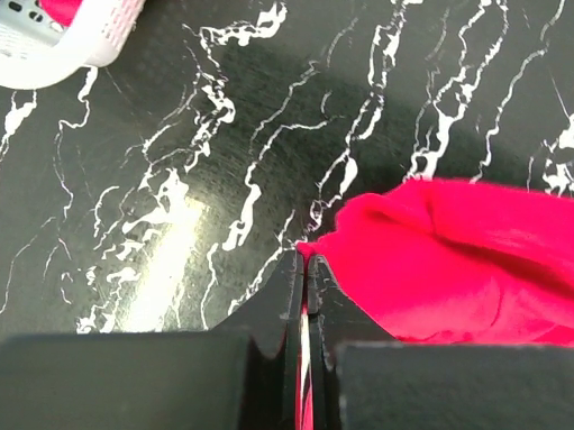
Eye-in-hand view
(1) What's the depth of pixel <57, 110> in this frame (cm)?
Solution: I'd estimate 32.1 cm.
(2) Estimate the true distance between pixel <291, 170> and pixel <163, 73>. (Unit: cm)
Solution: I'd say 11.6 cm.
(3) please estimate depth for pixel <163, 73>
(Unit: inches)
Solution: 12.6 in.
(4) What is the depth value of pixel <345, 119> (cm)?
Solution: 31.9 cm.
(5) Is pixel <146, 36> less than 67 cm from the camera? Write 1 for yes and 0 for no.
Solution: 1
